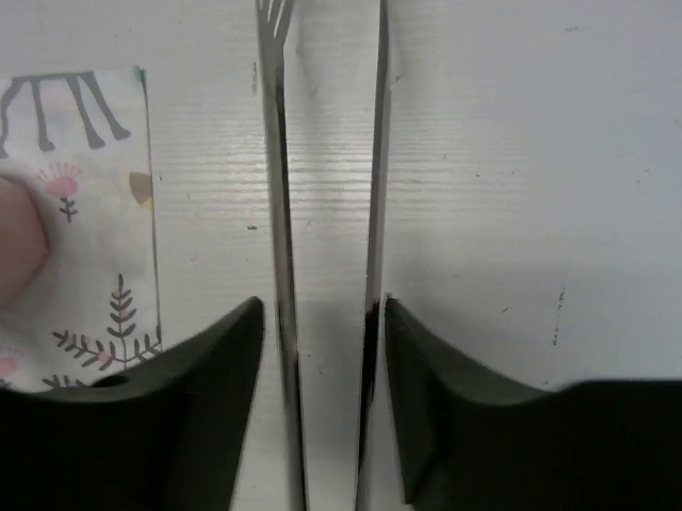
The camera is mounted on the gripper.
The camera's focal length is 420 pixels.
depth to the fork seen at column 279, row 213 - 19 centimeters
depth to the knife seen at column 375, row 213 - 19 centimeters
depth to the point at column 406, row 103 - 18 centimeters
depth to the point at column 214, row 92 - 19 centimeters
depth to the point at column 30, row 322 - 21 centimeters
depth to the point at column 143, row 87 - 20 centimeters
